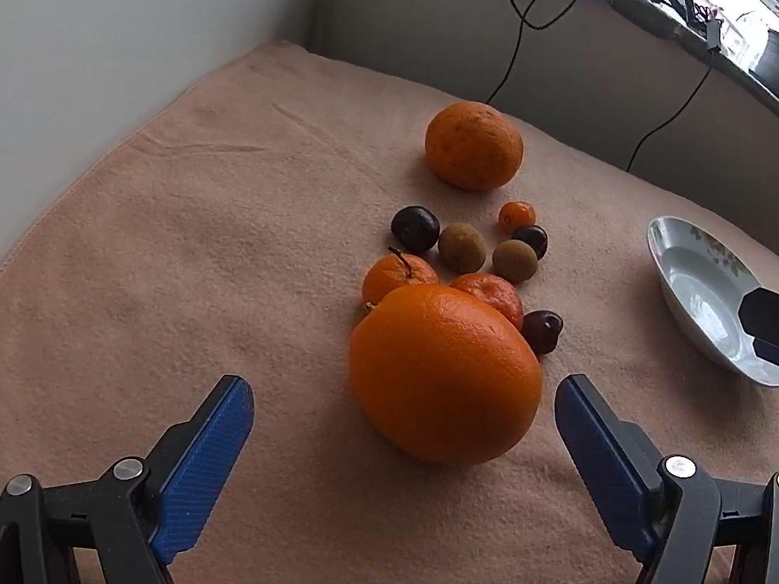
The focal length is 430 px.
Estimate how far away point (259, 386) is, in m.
0.163
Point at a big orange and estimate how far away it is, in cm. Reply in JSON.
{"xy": [442, 373], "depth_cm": 13.3}
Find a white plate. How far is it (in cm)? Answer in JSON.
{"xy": [706, 281], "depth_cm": 32.1}
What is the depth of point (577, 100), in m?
0.523
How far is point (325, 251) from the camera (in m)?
0.226
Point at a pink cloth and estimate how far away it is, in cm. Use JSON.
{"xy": [218, 244], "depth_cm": 20.7}
